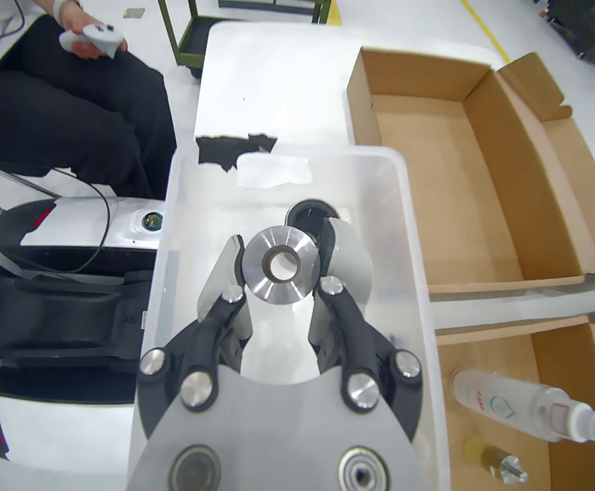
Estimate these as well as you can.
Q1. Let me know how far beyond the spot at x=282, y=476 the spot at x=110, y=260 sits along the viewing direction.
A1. 18.3 in.

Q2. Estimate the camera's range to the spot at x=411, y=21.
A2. 56.7 in.

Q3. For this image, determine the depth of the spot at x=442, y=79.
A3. 12.3 in.

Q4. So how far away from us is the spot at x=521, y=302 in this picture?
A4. 10.0 in.

